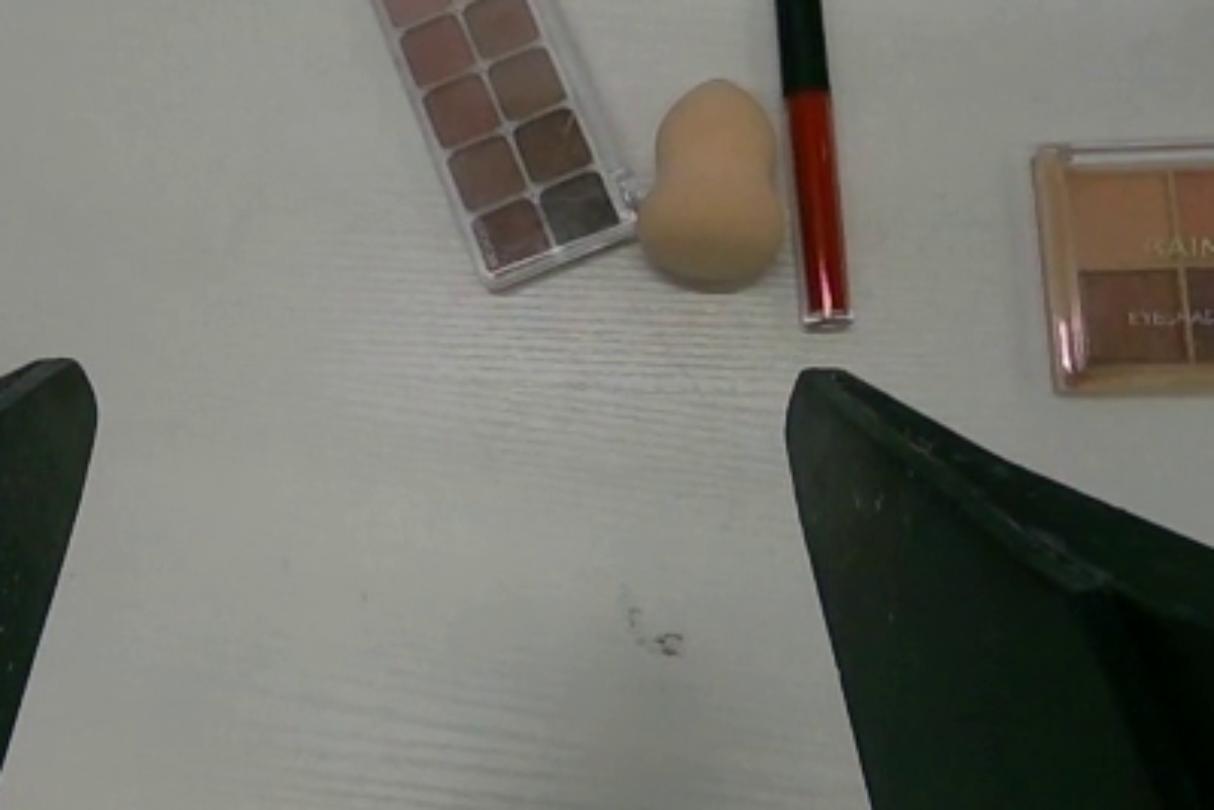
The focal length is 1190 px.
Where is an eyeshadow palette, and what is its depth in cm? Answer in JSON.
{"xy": [538, 180], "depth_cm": 34.4}
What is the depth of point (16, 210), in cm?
37.3
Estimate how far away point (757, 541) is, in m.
0.317
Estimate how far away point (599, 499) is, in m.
0.326
